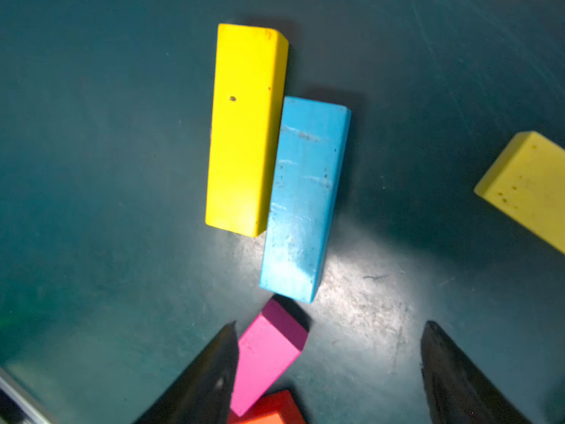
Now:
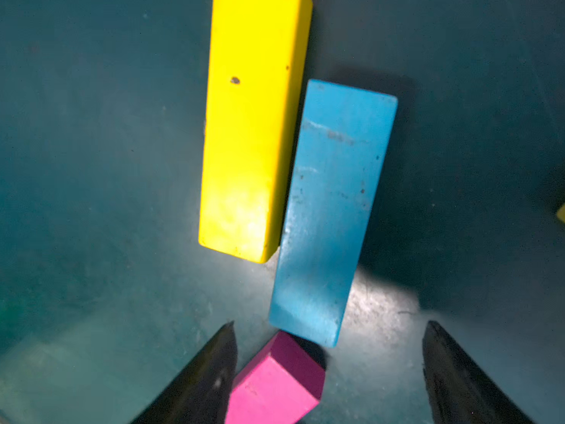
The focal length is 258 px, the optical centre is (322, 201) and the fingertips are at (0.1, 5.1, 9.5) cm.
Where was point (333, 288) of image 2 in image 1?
[307, 253]
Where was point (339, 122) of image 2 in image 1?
[307, 125]
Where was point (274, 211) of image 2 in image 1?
[263, 196]
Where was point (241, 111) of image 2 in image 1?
[237, 121]
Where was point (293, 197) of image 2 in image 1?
[276, 183]
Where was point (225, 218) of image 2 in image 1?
[226, 203]
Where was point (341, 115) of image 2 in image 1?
[308, 120]
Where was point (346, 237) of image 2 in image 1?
[316, 212]
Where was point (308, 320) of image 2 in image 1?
[290, 282]
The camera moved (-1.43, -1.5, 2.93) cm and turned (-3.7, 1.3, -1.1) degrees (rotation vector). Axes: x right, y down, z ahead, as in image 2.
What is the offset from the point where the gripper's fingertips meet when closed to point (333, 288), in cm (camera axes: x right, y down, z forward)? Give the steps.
Match in image 1: (307, 253)
Lens distortion: small
Without the rotation = (307, 253) rotated by (3.7, -1.3, 1.1) degrees = (300, 236)
Parallax in y = 236 - 288 = -52 px
Pixels from centre = 236 - 201 = 35 px
Depth = (focal length × move down - pixels from centre × move ahead) / parallax = (258 × (-1.5) - 35 × 2.93) / (-52) = (-387 - 102.55) / (-52) = -489.55 / (-52) = 9.4 cm
Right of the camera ≈ 0.4 cm
Down from the camera ≈ 3.0 cm
From the fingertips = (right, down, depth) - fingertips = (0.4, 3.0, 9.4) - (0.1, 5.1, 9.5) = (0.3, -2.1, -0.1) cm
If I closed now, would that point be between the fingertips? no
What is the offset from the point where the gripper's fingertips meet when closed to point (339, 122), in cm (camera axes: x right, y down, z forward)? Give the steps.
Match in image 1: (307, 125)
Lens distortion: small
Without the rotation = (307, 125) rotated by (3.7, -1.3, 1.1) degrees = (302, 106)
Parallax in x = 302 - 339 = -37 px
Pixels from centre = 302 - 322 = -20 px
Depth = (focal length × move right - pixels from centre × move ahead) / parallax = (258 × (-1.43) - (-20) × 2.93) / (-37) = (-368.94 - (-58.6)) / (-37) = -310.34 / (-37) = 8.4 cm
Right of the camera ≈ 0.6 cm
Down from the camera ≈ -2.4 cm
From the fingertips = (right, down, depth) - fingertips = (0.6, -2.4, 8.4) - (0.1, 5.1, 9.5) = (0.5, -7.5, -1.1) cm
If I closed now, would that point be between the fingertips? no
